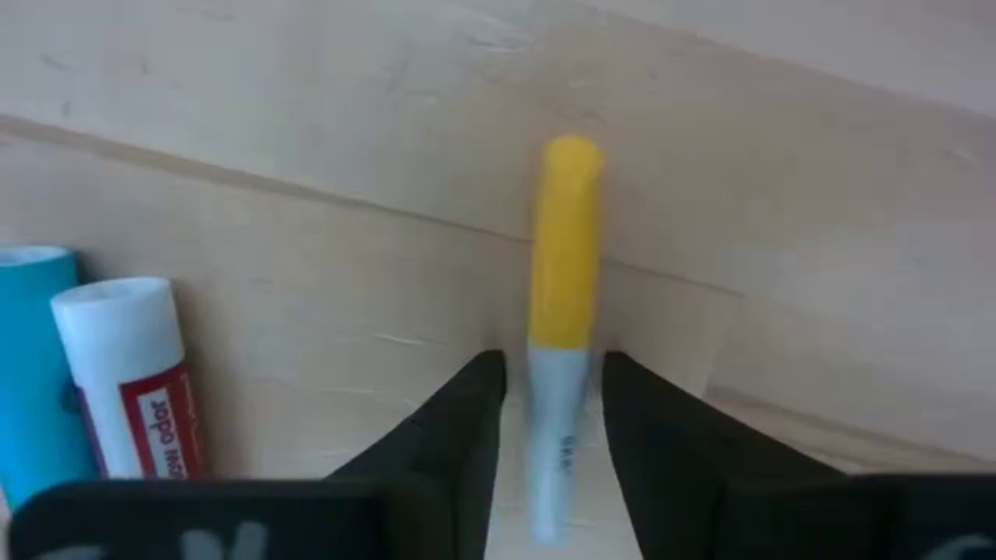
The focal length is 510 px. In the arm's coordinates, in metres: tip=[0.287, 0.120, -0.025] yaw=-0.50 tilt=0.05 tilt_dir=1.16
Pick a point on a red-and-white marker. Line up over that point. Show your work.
Red-and-white marker: at (133, 395)
Spot straight below the gripper: (549, 370)
Error right in the picture ≈ -0.074 m
Error up in the picture ≈ 0.006 m, after correcting for the viewing angle (in raw pixels, the point is below the landing spot)
Picture right, in the arm's axes = (cos(yaw), sin(yaw)) = (cos(-0.50), sin(-0.50)) = (0.878, -0.479)
Picture up, in the arm's axes = (-sin(yaw), cos(yaw)) = (0.479, 0.878)
Move = error right × picture right + error up × picture up = -0.074 × (0.878, -0.479) + 0.006 × (0.479, 0.878) = (-0.062, 0.041) m
New position = tip + move = (0.287, 0.120) + (-0.062, 0.041) = (0.225, 0.161) m
Length of the move = √((-0.062)² + 0.041²) = 0.074 m
Lined up to begin with (within 0.02 m)? 0.074 ≥ 0.02, so no
